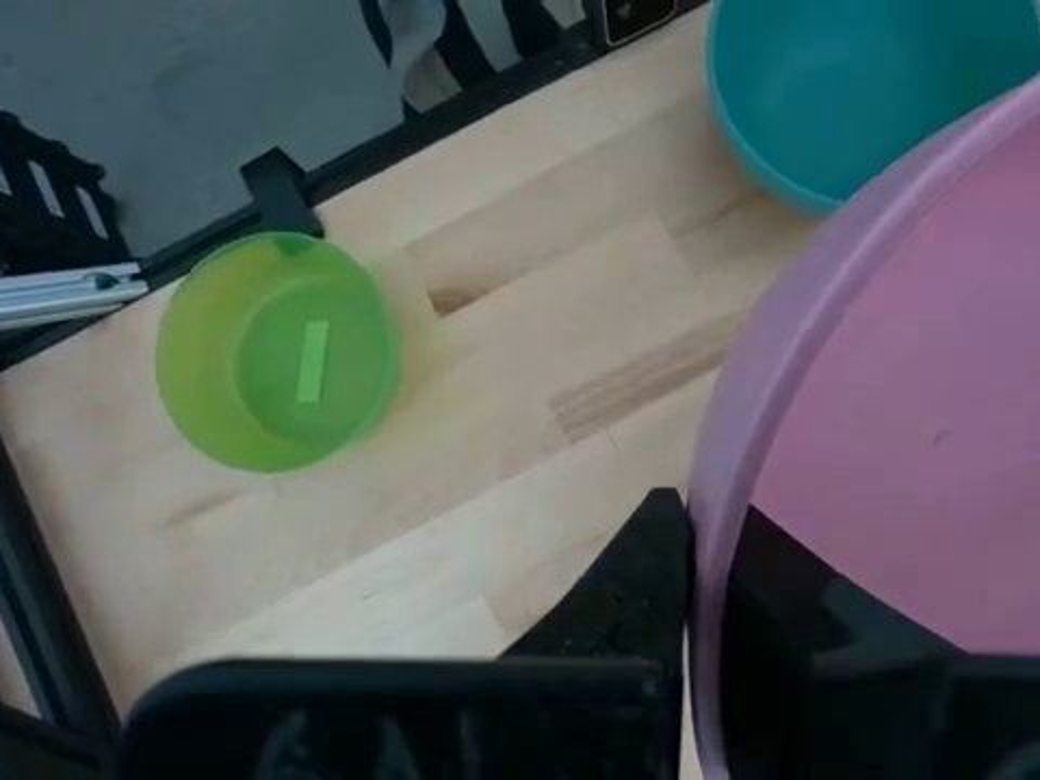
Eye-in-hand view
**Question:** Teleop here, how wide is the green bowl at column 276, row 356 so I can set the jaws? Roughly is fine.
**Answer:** The span of the green bowl at column 276, row 356 from edge to edge is 118 mm.

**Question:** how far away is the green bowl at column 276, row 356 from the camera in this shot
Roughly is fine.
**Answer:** The photo places the green bowl at column 276, row 356 at a depth of 384 mm.

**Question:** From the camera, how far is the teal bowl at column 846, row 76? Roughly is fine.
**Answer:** The teal bowl at column 846, row 76 is at a depth of 373 mm.

